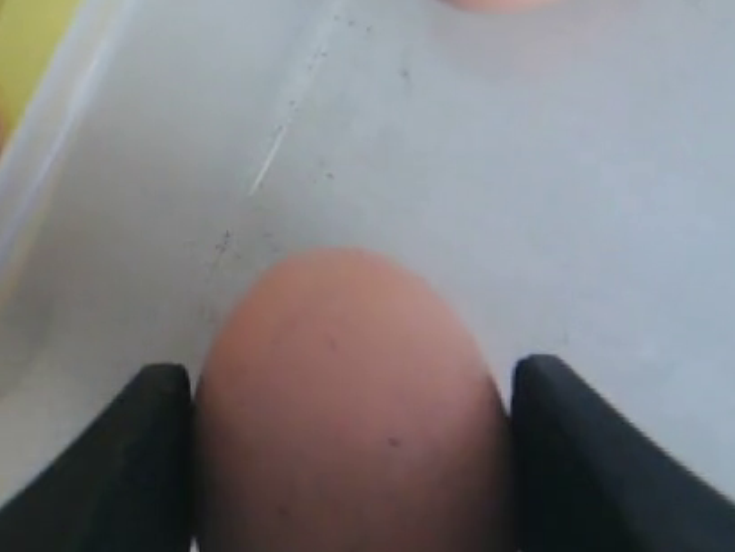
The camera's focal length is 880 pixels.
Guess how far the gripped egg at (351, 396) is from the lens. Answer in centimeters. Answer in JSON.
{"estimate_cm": 10.3}

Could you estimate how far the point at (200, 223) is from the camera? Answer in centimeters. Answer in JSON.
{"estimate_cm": 15.5}

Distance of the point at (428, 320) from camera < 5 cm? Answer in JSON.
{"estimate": false}

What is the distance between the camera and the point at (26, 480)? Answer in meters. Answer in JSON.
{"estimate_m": 0.160}

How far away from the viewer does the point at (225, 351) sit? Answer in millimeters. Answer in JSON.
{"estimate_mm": 111}

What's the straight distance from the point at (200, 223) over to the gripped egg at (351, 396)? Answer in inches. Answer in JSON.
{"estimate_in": 2.5}

